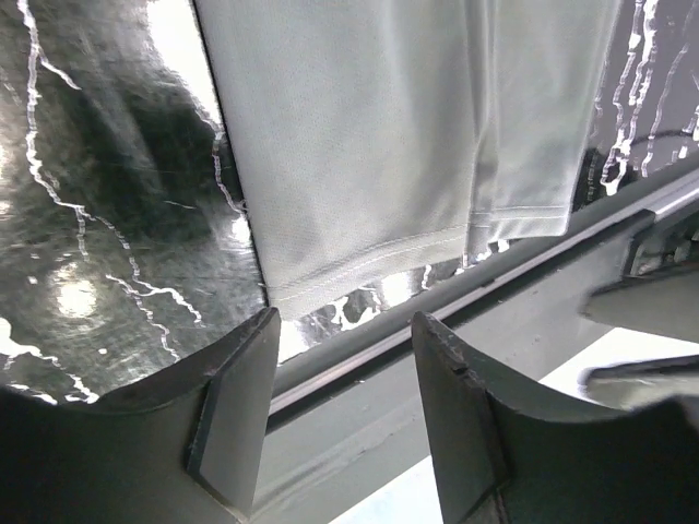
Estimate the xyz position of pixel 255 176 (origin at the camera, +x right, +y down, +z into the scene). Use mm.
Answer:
(-38, -35, 167)

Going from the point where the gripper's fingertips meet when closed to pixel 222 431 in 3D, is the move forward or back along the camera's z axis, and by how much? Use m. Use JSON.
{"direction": "back", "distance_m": 0.066}

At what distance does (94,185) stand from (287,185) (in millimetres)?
69

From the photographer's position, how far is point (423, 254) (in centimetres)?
21.3

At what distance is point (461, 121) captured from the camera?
0.198m

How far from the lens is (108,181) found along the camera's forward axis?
0.143m

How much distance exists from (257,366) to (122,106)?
9.4 centimetres

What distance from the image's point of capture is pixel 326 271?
0.658 feet

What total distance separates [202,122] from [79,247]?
61 millimetres

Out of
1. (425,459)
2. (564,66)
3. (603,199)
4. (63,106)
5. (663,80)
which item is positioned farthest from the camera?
(425,459)

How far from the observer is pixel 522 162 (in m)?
0.241

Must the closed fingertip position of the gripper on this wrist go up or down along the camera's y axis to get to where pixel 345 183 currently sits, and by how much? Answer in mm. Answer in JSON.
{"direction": "up", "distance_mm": 56}

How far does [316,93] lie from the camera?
6.47 inches

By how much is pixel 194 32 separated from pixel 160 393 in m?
0.117

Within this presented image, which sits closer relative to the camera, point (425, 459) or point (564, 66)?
point (564, 66)

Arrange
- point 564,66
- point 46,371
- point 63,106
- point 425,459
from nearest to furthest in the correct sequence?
point 63,106, point 46,371, point 564,66, point 425,459

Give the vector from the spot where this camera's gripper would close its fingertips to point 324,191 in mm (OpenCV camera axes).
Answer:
(-10, -52, 37)

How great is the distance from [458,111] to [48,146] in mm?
162

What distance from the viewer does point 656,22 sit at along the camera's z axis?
0.244 metres

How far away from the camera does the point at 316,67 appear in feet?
0.524

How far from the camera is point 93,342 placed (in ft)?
0.541

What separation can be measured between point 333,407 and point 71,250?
0.546ft

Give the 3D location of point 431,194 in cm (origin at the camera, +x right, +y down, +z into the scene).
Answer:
(3.8, -3.4, 20.3)

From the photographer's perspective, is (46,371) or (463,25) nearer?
(46,371)

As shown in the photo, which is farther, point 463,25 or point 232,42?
point 463,25

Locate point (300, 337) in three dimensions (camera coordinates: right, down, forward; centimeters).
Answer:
(-2.6, 3.7, 21.8)

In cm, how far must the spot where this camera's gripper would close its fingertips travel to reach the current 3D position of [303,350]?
8.2
